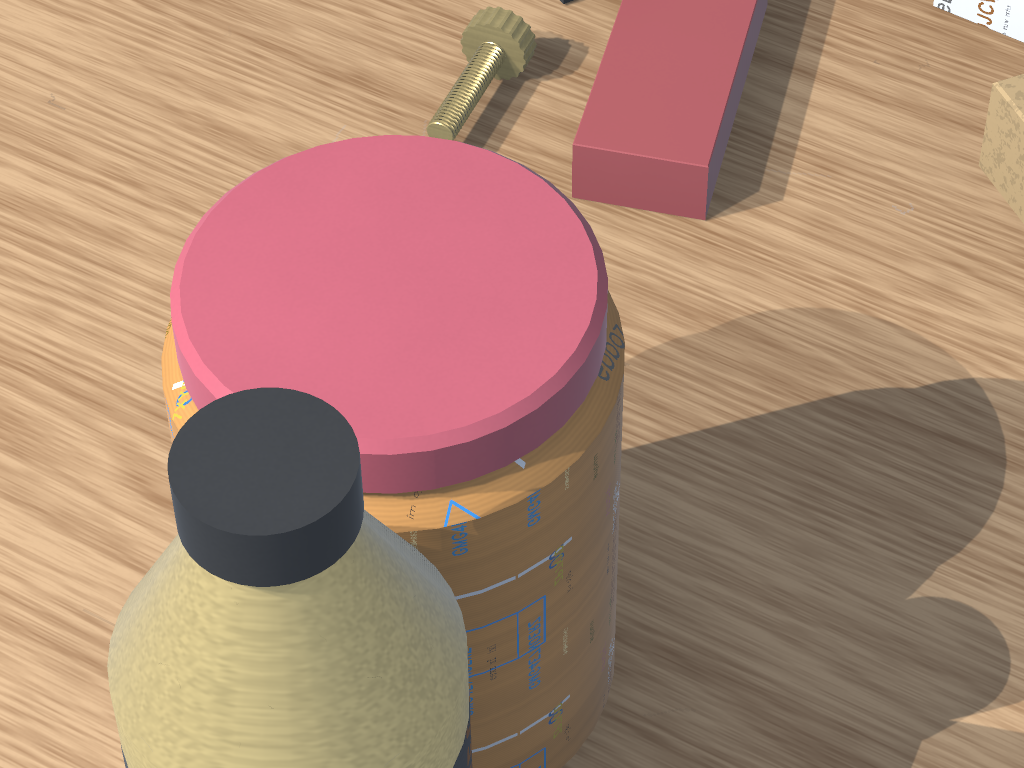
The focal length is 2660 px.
1. Tell me how much more distant the bolt at (488, 57) is than the jar at (440, 392). (Unit: m) Digits only.
0.227
2. What's the camera depth reading for the point at (337, 742) in m? Digits only.
0.430
3. What's the depth to the point at (519, 170) in m? Digits only.
0.517
